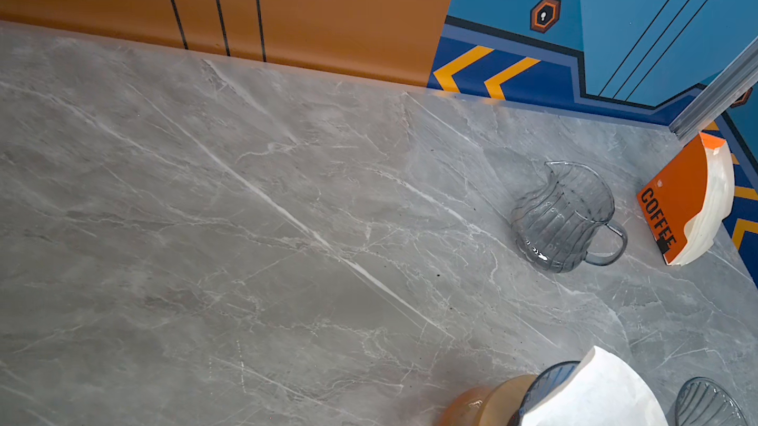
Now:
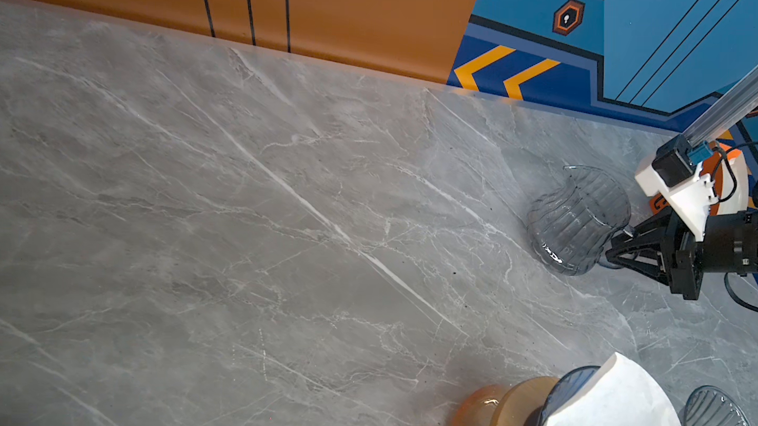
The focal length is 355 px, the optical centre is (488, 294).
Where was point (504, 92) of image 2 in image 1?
[485, 93]
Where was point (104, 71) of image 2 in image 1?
[72, 87]
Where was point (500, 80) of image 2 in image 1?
[480, 80]
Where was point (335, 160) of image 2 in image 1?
[312, 167]
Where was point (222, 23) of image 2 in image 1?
[194, 35]
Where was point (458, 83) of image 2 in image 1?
[438, 85]
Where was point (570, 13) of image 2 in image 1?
[547, 10]
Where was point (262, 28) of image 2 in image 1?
[235, 39]
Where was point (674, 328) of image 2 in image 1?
[666, 321]
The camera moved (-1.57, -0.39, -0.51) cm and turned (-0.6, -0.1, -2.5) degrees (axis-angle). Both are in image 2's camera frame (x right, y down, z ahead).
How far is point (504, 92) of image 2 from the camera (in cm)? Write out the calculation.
Match in image 1: (485, 93)
Lens distortion: small, but non-square pixels can throw off triangulation
Depth by eye ≈ 56.8 cm
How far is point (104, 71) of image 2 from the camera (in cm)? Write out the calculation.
Match in image 1: (72, 87)
Lens distortion: small, but non-square pixels can throw off triangulation
Depth by eye ≈ 31.0 cm
